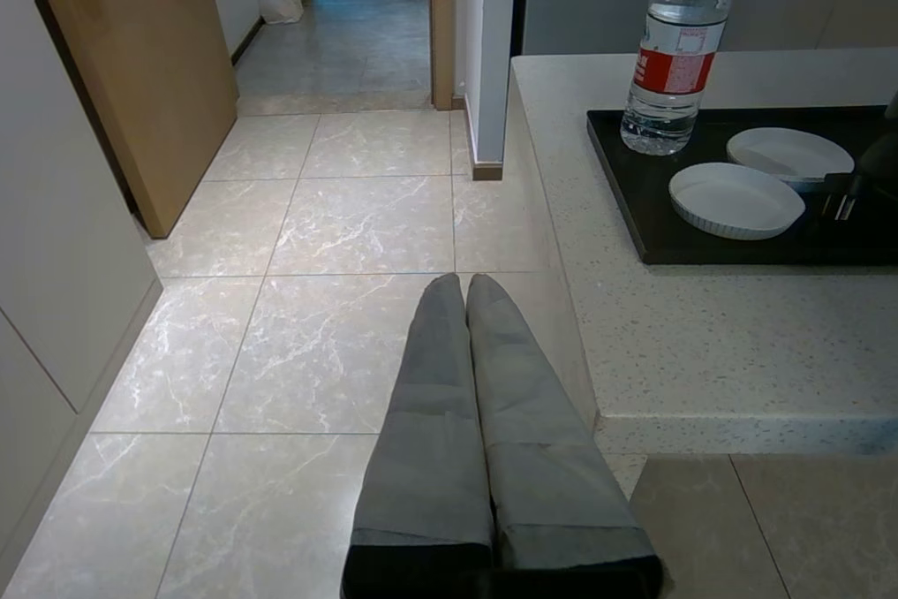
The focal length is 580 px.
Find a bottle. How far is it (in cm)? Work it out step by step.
Pixel: (682, 36)
Opposite edges: (637, 64), (705, 81)
Apparent size = √((705 − 637)² + (81 − 64)²) = 70 px
Real size ≈ 6.1 cm
Depth = focal length × real size ÷ apparent size = 580 × 6.1 ÷ 70 = 50.5 cm
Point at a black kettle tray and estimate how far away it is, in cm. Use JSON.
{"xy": [890, 237], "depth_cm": 45.5}
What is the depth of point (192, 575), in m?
1.143
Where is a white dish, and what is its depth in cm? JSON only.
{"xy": [733, 200], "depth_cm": 48.9}
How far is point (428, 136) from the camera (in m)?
2.618
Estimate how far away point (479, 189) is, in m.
2.249
